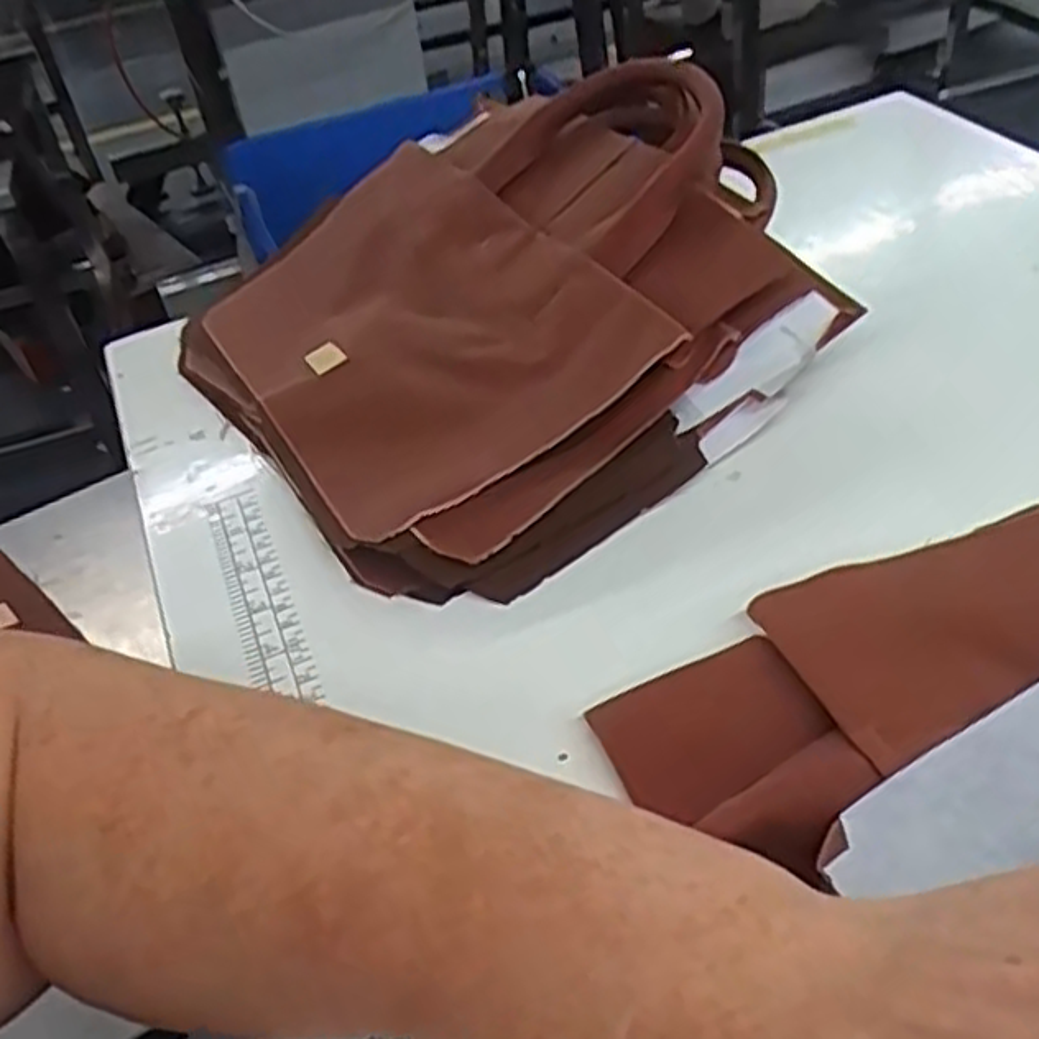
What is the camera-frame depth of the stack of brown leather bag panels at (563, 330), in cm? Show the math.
Edge pixels: (292, 493), (761, 158)
Actual size across the line of sight: about 26.9 cm
Size in pixels = sqrt((761 - 292)^2 + (493 - 158)^2) = 576 px
Focal length: about 1030 px
Depth = focal length * actual size / size in pixels = 1030 * 26.9 / 576 = 48.1 cm
